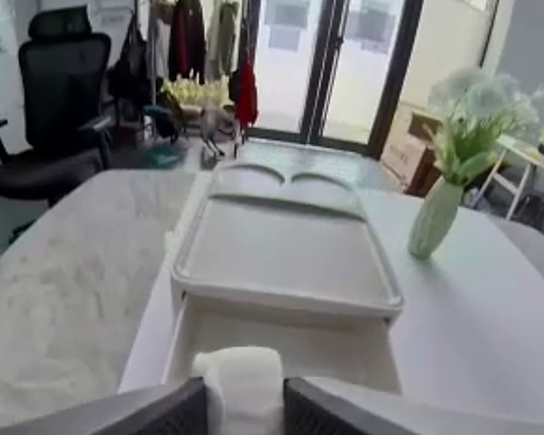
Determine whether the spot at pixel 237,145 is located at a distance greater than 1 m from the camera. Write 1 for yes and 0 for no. 1
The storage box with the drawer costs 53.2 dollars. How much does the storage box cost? 53.2 dollars
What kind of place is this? It looks like an indoor office or workspace.
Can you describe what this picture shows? A gripper holds a white object in front of a pale box with an open drawer, with a vase of flowers, an office chair and glass doors also in view.
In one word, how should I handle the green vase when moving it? Gently
